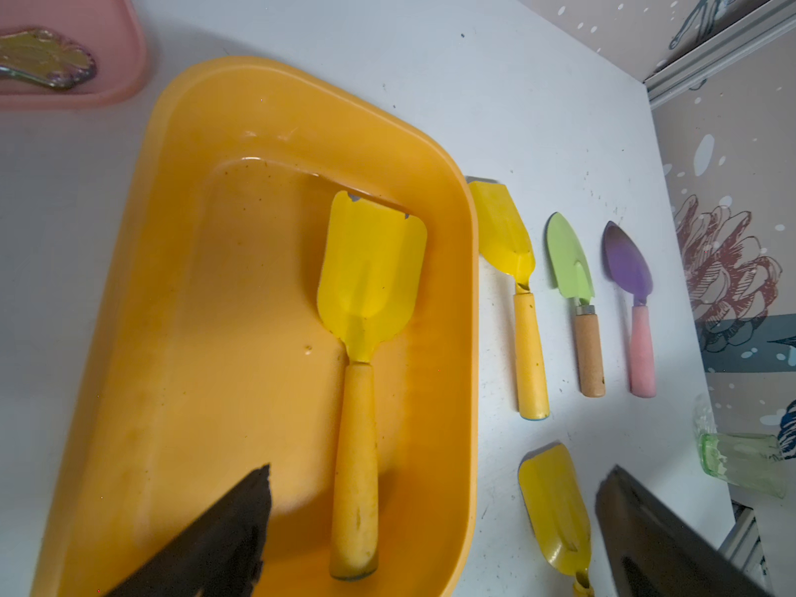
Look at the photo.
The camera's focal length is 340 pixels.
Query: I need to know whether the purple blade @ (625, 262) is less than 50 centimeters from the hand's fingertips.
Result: Yes.
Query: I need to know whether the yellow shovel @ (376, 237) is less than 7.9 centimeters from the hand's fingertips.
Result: No.
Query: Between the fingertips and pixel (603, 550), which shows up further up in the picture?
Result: The fingertips.
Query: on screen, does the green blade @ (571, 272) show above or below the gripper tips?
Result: Above.
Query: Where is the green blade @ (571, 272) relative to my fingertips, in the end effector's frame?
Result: Right: 14.4 centimeters, down: 5.8 centimeters and forward: 26.9 centimeters.
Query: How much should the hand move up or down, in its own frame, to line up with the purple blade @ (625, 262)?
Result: Down: 7.0 centimeters.
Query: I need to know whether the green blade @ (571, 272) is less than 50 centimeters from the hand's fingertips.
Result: Yes.
